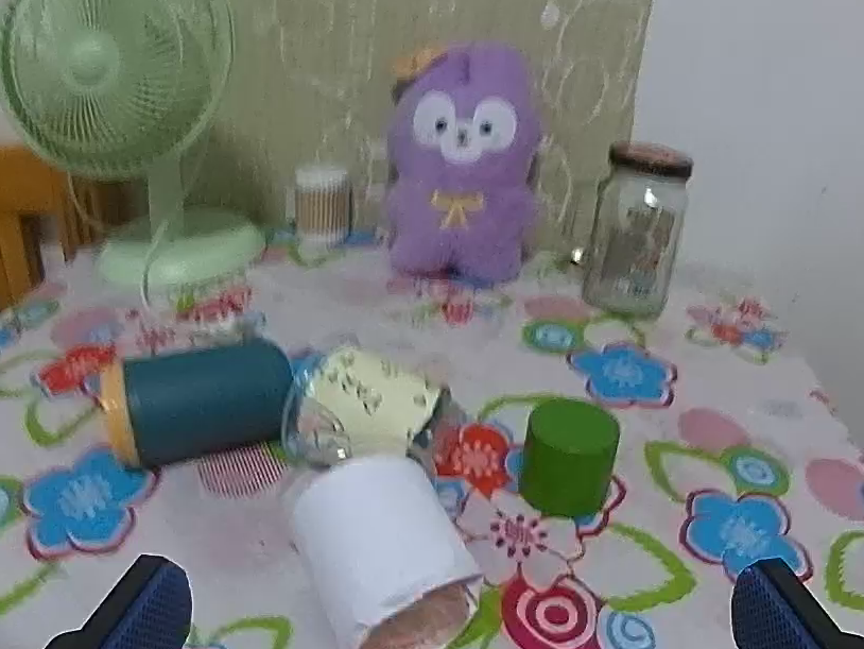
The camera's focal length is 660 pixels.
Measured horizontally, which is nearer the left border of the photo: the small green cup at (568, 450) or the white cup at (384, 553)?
The white cup

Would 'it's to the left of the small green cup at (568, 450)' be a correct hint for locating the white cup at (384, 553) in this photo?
Yes

